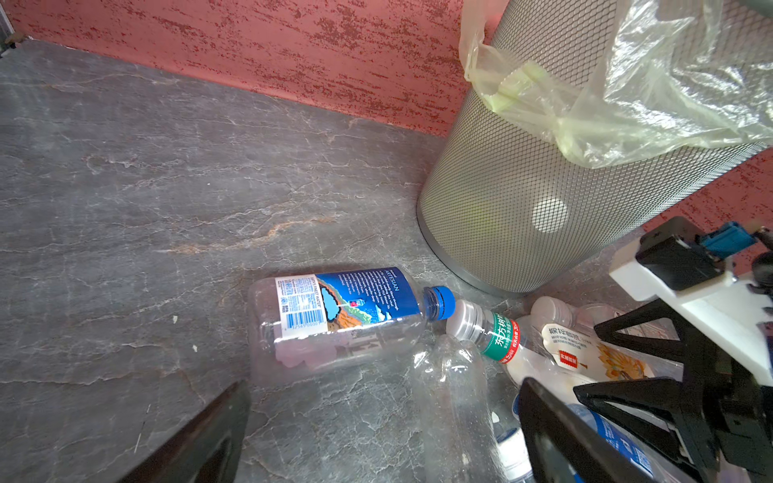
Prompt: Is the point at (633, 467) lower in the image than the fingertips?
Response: Yes.

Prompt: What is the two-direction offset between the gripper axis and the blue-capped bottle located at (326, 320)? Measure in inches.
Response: Go 1.5 in to the left and 1.7 in down.

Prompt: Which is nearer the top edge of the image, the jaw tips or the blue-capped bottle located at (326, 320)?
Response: The blue-capped bottle located at (326, 320) is closer to the top edge than the jaw tips.

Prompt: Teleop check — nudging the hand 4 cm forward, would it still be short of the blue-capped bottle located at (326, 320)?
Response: Yes.

